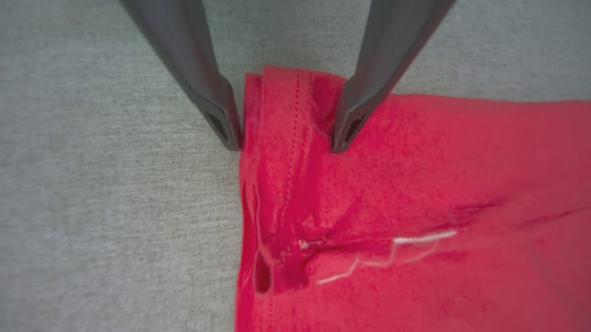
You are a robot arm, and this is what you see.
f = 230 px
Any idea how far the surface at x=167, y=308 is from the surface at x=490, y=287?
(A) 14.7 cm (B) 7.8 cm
(A)
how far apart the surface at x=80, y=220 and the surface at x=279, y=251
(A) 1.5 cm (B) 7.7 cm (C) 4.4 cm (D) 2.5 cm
(B)
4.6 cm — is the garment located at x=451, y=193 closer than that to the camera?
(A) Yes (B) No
(B)
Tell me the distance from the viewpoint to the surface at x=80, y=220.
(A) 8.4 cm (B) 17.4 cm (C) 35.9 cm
(A)
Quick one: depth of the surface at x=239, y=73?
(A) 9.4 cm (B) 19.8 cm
(A)
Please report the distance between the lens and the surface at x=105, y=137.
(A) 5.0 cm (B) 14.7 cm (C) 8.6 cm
(C)
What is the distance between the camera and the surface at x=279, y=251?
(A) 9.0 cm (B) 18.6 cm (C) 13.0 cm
(A)
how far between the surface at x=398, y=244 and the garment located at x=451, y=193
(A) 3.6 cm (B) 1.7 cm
(A)
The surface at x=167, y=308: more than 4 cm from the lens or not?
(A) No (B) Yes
(B)
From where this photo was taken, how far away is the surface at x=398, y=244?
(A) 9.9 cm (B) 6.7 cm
(A)
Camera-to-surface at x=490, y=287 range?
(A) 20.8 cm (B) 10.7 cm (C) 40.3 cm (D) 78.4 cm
(B)
